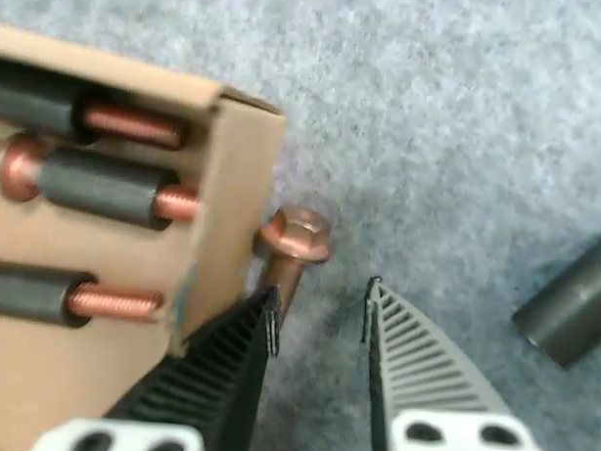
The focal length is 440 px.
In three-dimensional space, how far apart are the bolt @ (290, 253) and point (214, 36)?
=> That's roughly 2.6 inches.
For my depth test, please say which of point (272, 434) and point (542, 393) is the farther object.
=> It's point (272, 434).
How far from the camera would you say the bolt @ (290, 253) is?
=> Around 4.6 inches.
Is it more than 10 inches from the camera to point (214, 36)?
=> Nope.
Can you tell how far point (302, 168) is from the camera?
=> About 5.1 inches.
